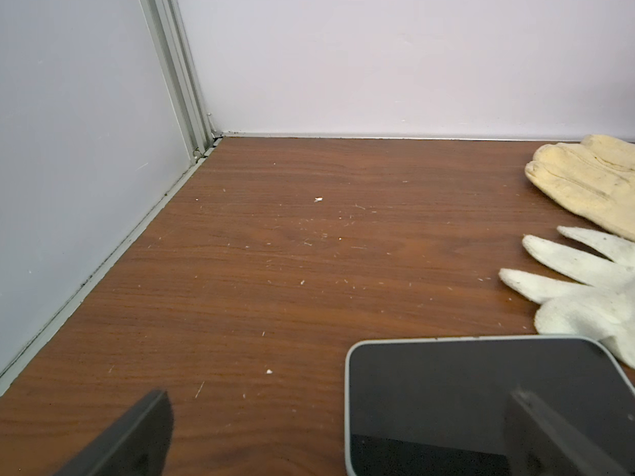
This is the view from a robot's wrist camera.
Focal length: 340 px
(1) The phone at (429, 390) right of the gripper?
Solution: Yes
(2) Give the along-axis distance from the fingertip plane to the phone at (429, 390). Roughly is fine.
Solution: Around 6 cm
(3) Does the robot need to move its hand up or down, as its camera sees things, to point at the phone at (429, 390)?
Solution: Down
